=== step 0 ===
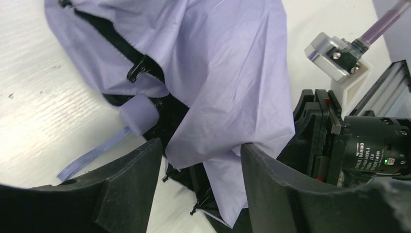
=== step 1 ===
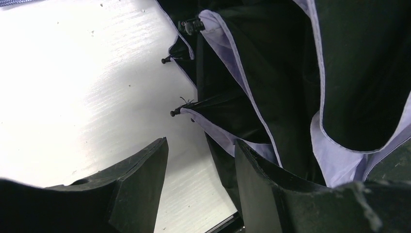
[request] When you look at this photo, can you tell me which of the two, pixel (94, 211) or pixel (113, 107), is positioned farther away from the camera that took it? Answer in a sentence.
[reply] That would be pixel (113, 107).
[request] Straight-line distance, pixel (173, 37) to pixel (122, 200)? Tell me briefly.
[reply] ~0.119 m
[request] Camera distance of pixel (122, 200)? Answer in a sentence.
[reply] Pixel (122, 200) sits about 0.072 m away.
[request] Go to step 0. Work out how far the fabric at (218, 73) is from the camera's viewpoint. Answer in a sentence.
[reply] I'd say 0.130 m.
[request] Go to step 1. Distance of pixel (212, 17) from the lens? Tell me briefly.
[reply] Looks like 0.073 m.
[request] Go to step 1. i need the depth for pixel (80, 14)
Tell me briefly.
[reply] Approximately 0.132 m.
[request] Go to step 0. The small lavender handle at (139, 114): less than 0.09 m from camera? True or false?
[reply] False.
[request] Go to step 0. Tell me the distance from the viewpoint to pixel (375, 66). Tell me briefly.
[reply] 0.467 m from the camera.
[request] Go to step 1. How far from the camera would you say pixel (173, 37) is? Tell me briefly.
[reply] About 0.153 m.
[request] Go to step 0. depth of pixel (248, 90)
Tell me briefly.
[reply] 0.134 m from the camera.
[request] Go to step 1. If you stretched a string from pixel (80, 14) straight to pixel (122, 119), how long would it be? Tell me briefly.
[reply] approx 0.073 m
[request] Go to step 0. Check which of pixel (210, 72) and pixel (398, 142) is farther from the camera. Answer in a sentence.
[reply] Pixel (398, 142) is the farther one.
